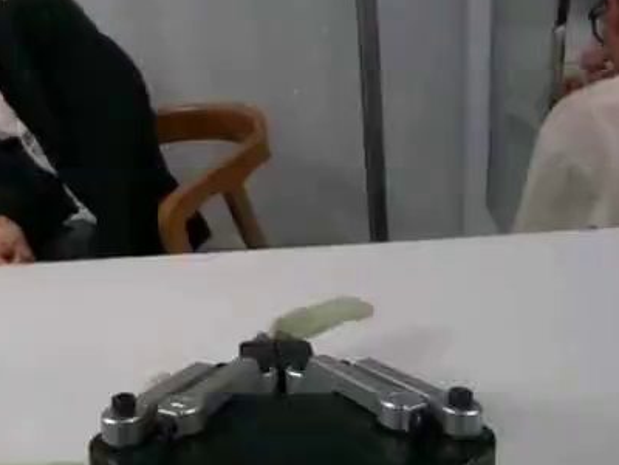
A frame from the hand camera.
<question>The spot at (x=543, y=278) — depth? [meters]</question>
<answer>The spot at (x=543, y=278) sits about 0.406 meters away.</answer>
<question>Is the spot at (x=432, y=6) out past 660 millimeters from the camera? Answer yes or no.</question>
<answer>yes</answer>
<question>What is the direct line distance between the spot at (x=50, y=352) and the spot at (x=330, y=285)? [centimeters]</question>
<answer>About 22.7 centimeters apart.</answer>
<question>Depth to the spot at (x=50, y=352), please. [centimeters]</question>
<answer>Looks like 37.7 centimeters.</answer>
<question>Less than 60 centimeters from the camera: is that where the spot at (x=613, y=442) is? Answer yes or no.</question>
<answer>yes</answer>
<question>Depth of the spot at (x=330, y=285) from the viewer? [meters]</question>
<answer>Approximately 0.426 meters.</answer>
